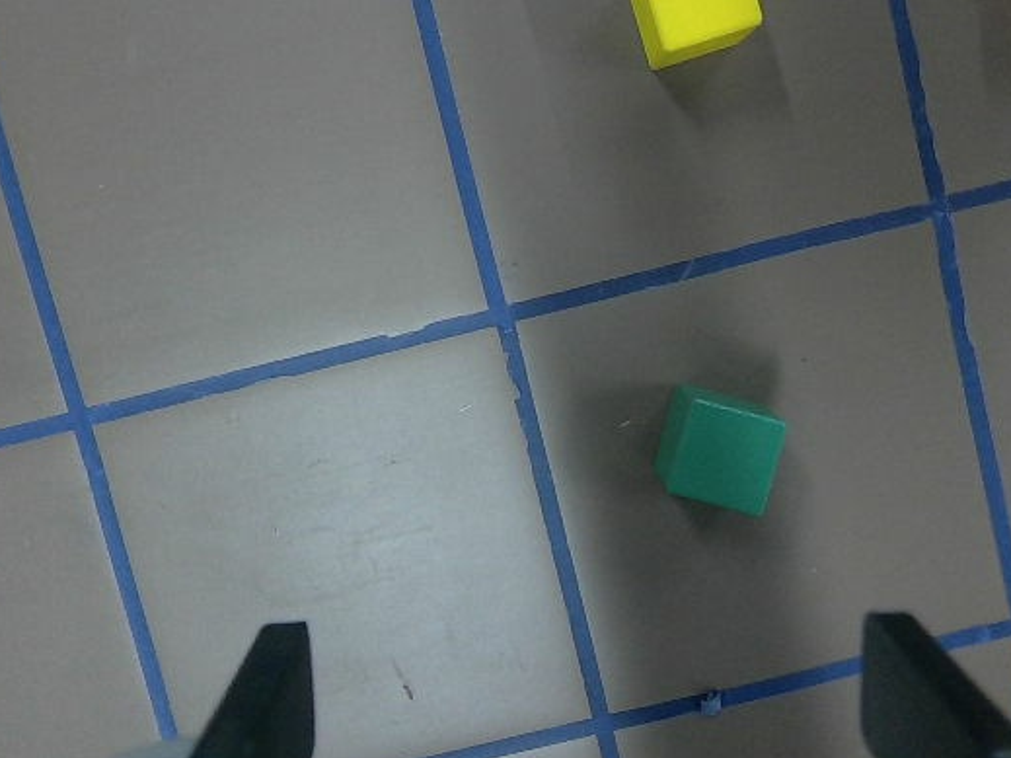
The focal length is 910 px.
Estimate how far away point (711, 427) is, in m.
0.45
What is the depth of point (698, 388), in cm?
49.4
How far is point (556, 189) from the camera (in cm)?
48.3
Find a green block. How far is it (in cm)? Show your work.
Position in the image: (719, 454)
Edges: (706, 501), (732, 401)
Apparent span = √((732 - 706)² + (501 - 401)²) = 103 px
Real span ≈ 5.1 cm
Depth = focal length · real span / apparent span = 910 · 5.1 / 103 = 45.1 cm
